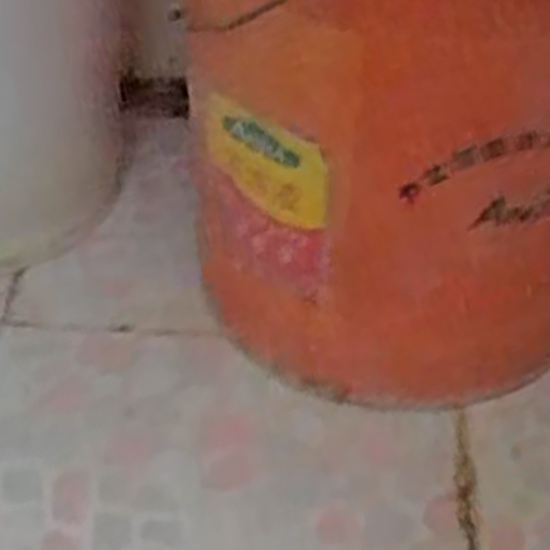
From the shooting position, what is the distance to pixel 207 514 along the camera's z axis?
0.69m

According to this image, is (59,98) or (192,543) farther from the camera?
(59,98)

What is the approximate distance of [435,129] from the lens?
60.6cm

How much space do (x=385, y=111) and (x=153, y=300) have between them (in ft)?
0.91

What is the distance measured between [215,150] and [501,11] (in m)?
0.20

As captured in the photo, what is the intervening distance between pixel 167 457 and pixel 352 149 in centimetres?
22.7

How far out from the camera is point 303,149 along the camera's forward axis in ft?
2.07

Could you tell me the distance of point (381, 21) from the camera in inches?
21.72

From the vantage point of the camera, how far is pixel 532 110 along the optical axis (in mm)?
604

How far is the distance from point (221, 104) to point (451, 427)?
0.25 m

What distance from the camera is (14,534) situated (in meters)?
0.67

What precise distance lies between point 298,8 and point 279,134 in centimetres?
9.1

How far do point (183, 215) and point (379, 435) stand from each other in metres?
0.26

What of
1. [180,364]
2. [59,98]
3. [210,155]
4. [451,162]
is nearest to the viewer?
[451,162]

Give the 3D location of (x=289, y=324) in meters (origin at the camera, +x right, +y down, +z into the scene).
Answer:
(0.009, 0.030, 0.727)

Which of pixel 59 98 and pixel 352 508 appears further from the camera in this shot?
pixel 59 98

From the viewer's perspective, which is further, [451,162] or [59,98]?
[59,98]

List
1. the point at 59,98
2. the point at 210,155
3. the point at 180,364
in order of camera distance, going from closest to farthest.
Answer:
the point at 210,155
the point at 180,364
the point at 59,98

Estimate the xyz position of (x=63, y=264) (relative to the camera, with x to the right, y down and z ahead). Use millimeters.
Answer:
(-148, -8, 843)

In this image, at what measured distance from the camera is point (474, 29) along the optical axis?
55.6cm

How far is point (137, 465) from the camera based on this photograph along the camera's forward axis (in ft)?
2.35

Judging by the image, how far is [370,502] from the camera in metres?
0.70

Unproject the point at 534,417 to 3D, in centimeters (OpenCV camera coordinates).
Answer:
(16.0, 8.7, 73.7)
